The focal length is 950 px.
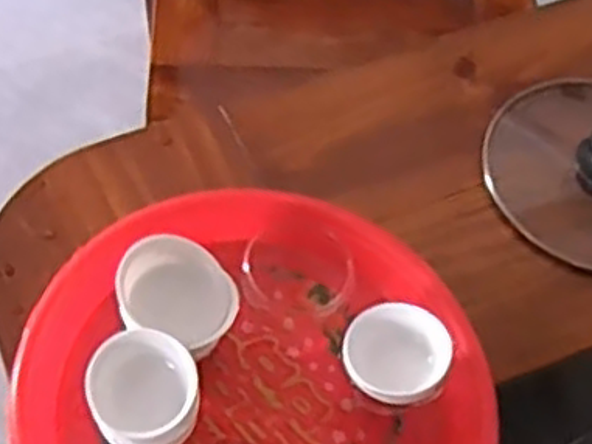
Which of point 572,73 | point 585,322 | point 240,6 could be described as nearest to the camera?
point 585,322

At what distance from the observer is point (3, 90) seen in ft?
4.910

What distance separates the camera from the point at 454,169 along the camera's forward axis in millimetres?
644

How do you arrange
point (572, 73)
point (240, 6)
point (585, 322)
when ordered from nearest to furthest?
1. point (585, 322)
2. point (572, 73)
3. point (240, 6)

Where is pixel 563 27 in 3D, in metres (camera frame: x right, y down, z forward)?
(0.195, -0.143, 0.726)

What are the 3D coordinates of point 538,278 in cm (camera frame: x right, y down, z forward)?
(14.7, 3.5, 60.5)

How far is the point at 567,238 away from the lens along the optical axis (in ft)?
2.085

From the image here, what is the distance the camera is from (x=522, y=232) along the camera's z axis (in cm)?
62.6

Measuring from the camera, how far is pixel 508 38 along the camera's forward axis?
2.355ft

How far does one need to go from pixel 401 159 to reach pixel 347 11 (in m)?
0.550

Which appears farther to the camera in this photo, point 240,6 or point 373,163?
point 240,6

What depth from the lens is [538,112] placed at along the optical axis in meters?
0.676

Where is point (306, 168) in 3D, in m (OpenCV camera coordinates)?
(0.007, -0.035, 0.633)

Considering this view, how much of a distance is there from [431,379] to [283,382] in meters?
0.088

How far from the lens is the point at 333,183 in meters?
0.631

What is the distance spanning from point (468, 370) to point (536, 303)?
0.077 m

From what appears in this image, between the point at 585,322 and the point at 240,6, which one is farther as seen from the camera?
the point at 240,6

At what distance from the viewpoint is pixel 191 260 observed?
0.524 metres

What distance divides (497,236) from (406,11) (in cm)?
59.3

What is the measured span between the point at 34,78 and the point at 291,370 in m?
1.088

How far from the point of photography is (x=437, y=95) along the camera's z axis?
0.678m

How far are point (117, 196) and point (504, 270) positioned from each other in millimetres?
249
